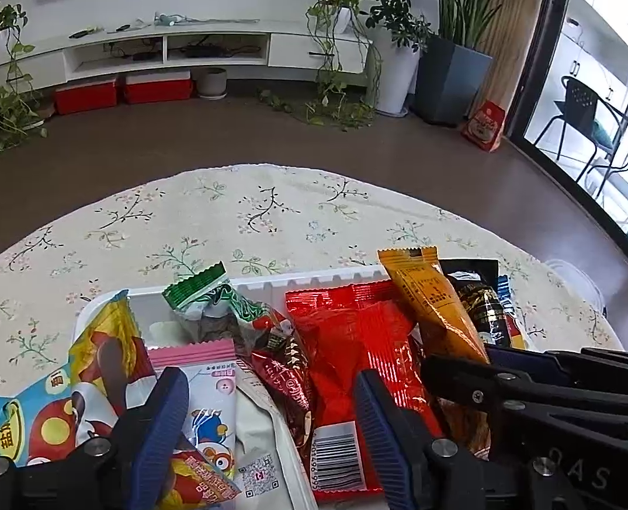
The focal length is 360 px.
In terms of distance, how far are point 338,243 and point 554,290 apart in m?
0.257

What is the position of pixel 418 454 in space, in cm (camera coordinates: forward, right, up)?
(7.3, 2.6, -4.6)

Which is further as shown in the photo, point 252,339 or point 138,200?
point 138,200

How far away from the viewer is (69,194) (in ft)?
3.573

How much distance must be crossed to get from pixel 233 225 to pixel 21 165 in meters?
1.555

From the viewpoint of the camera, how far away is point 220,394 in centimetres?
14.7

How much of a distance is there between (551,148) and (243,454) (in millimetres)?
3224

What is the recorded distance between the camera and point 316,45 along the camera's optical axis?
1.737m

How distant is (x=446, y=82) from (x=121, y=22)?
77.00 inches

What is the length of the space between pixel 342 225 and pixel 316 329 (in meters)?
0.163

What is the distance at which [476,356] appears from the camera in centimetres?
15.2

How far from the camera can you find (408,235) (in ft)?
1.128

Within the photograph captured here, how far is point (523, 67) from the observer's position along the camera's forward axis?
6.735ft

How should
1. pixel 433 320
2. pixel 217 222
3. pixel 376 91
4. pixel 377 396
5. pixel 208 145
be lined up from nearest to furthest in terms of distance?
pixel 377 396, pixel 433 320, pixel 217 222, pixel 208 145, pixel 376 91

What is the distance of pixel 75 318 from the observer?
210mm

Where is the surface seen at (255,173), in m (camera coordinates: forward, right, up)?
(0.361, -0.059, 0.084)

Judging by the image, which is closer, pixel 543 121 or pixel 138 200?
pixel 138 200

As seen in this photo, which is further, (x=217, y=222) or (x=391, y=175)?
(x=391, y=175)

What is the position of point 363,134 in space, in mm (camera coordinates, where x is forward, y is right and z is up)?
(1824, 268, 638)

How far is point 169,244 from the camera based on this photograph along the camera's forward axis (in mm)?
277

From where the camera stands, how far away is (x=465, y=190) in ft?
5.360

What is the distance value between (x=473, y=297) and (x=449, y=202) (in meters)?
1.413

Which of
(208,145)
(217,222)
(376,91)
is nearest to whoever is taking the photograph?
(217,222)
